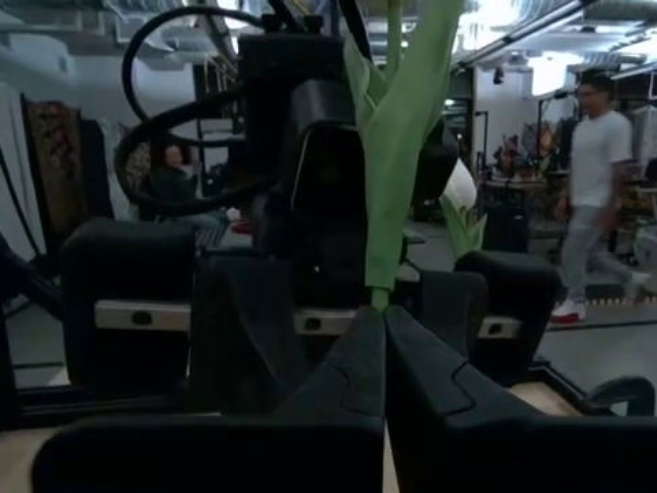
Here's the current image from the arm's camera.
Need depth of the point at <245, 274> from the camera. Answer in m. Answer: 0.14
is the point at <496, 152> behind the point at <93, 174> depth-wise Answer: Yes.
The point at <511, 229> is less than 7.1 m from camera, true? Answer: Yes.
The point at <236, 340> closer than 0.3 m to the lens? Answer: Yes.
Camera-to-point at <92, 81> range in m? Answer: 4.34
Estimate how far from the lens the point at <641, 204> is. Answer in m. Answer: 4.23
Work out how far the point at <236, 340> is from the point at <511, 229>. Answer in m. Answer: 4.57
How far does the point at <93, 174> sit from the point at <641, 204> in m? Answer: 5.15
